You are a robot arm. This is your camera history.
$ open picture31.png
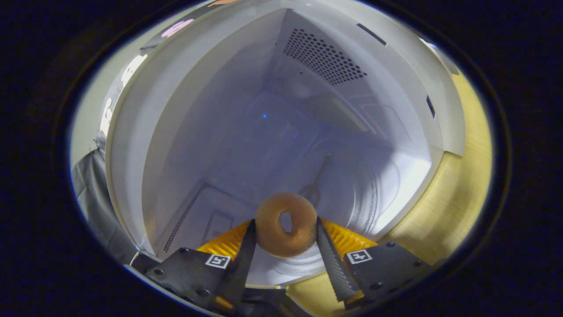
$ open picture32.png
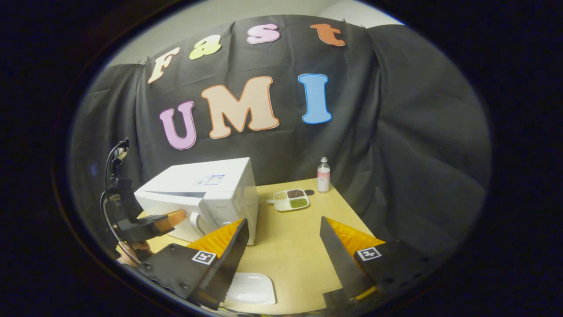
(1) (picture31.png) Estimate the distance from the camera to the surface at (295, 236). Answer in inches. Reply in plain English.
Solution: Somewhere near 4.5 inches.
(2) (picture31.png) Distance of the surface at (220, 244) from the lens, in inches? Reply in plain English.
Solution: Somewhere near 3.2 inches.
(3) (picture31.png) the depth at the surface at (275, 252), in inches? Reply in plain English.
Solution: Roughly 4.1 inches from the viewpoint.
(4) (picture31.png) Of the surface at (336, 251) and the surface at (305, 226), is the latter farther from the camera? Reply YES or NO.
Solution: YES
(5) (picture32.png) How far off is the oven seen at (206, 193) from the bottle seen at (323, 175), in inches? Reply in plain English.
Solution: They're about 19.2 inches apart.
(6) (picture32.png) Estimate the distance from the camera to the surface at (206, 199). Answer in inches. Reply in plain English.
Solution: The camera is 11.7 inches from the surface at (206, 199).
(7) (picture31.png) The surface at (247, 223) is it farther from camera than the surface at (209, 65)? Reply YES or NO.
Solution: YES
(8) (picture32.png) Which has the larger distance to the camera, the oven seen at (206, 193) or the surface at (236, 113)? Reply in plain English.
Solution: The surface at (236, 113) lies farther out.
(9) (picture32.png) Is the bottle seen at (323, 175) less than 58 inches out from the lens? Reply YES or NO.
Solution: YES
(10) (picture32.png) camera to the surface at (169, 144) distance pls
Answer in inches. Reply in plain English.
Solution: Approximately 25.5 inches.
